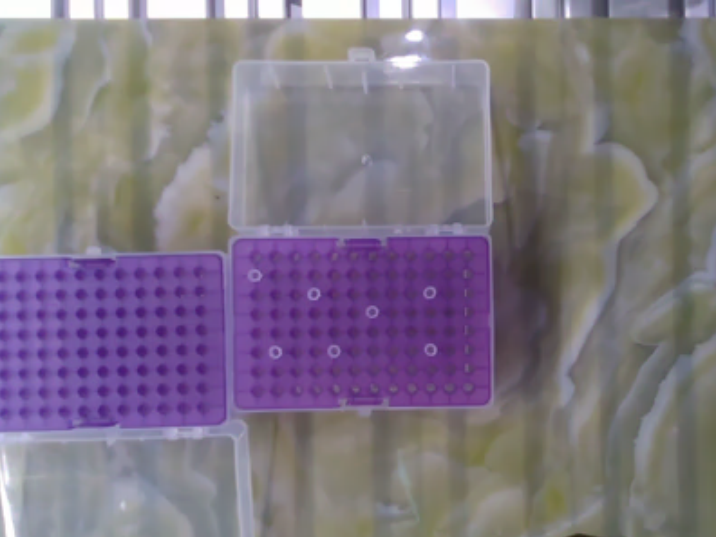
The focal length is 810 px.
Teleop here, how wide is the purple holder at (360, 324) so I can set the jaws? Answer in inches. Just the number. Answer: 3.1
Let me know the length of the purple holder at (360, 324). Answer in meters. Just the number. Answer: 0.119
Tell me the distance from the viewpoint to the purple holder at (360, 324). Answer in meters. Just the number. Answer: 0.377
